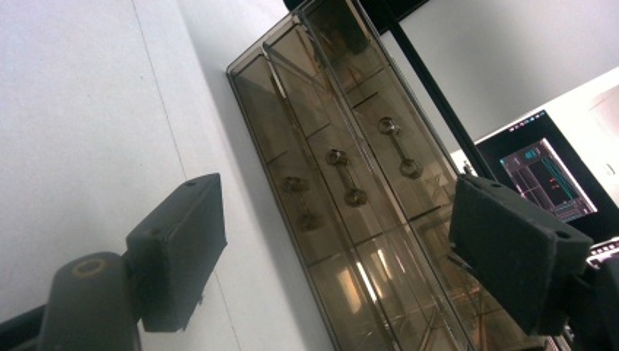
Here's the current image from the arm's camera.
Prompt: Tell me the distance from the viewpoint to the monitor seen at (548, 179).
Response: 1363 mm

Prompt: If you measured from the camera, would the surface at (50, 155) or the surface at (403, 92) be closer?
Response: the surface at (50, 155)

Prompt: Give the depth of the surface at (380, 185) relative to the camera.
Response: 173 mm

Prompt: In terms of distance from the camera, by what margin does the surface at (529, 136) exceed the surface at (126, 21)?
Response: 1239 mm

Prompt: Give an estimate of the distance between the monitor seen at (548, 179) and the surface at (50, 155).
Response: 1685 mm

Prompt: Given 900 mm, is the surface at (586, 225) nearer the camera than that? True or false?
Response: false

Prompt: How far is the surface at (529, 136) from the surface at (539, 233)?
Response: 1649 mm

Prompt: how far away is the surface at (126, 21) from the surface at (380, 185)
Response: 165 mm

